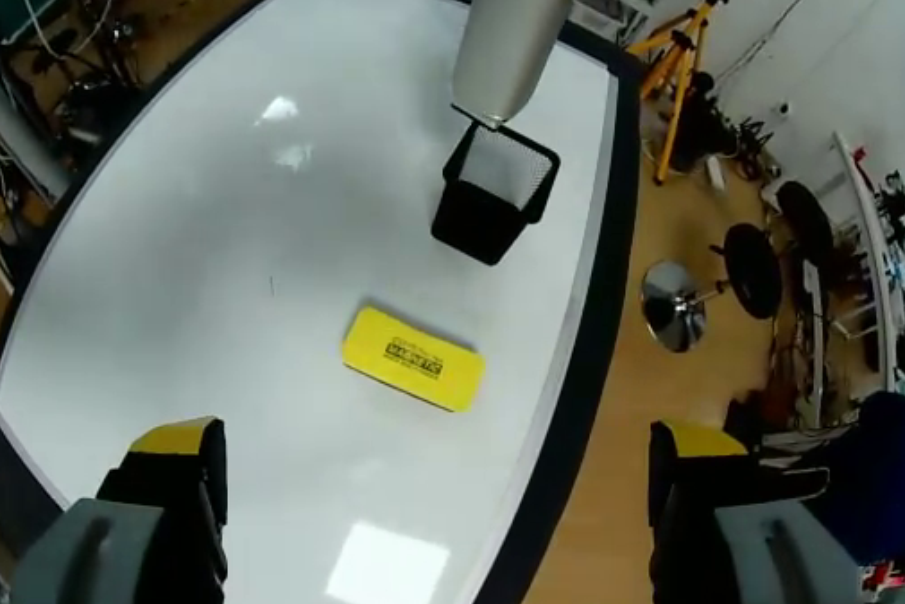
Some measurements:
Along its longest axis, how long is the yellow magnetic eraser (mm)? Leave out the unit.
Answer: 110
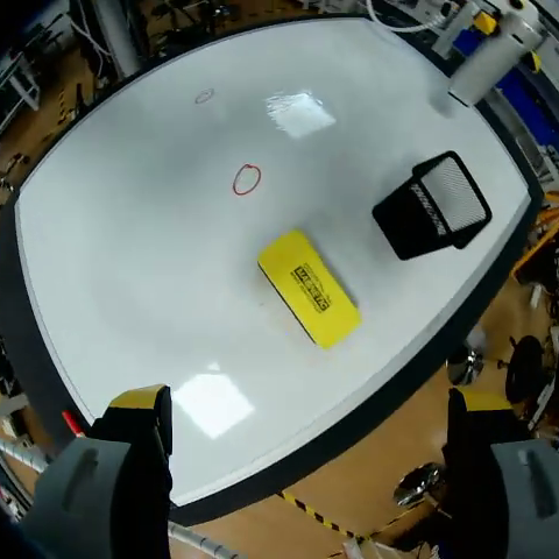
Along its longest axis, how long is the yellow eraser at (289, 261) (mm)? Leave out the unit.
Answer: 108
